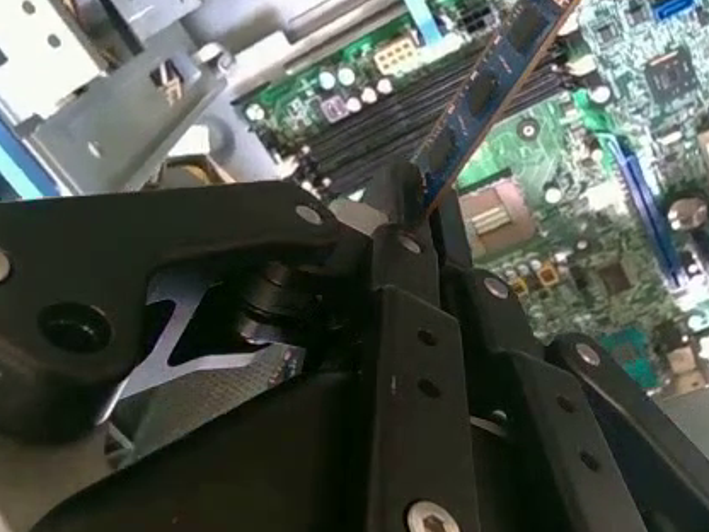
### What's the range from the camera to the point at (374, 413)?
Relative to the camera, the point at (374, 413) sits at a depth of 75mm.

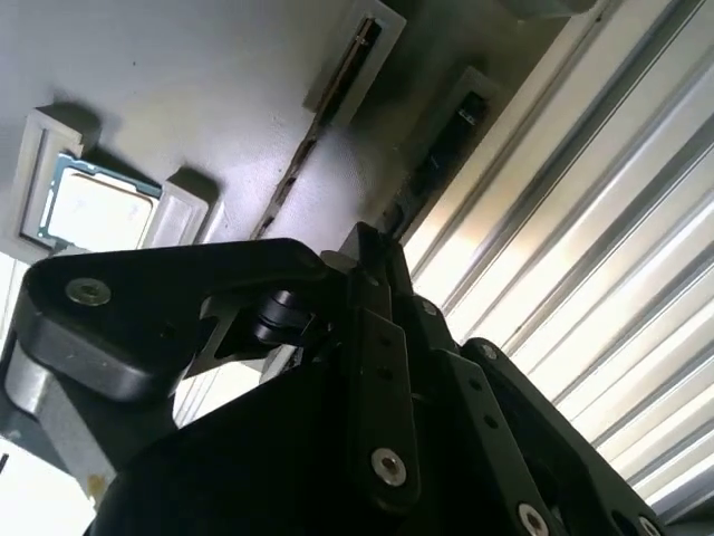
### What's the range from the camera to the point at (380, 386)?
Relative to the camera, the point at (380, 386) sits at a depth of 77mm.

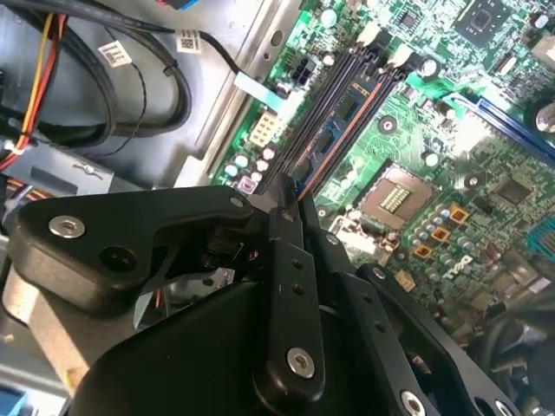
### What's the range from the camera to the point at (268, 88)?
Relative to the camera, the point at (268, 88) sits at a depth of 202mm.

